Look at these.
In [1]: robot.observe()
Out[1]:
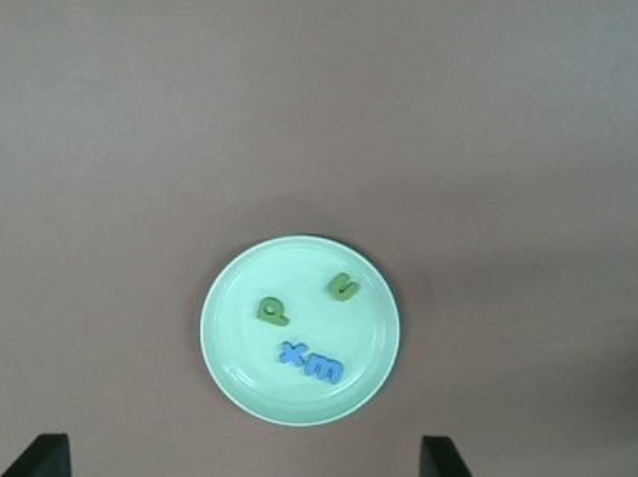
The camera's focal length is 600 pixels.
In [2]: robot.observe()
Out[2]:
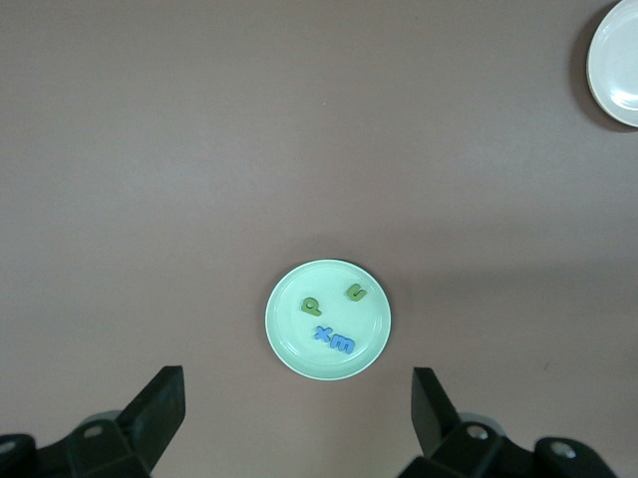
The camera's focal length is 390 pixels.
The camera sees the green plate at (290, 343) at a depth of 64 cm.
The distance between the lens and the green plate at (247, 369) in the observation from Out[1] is 63 cm.
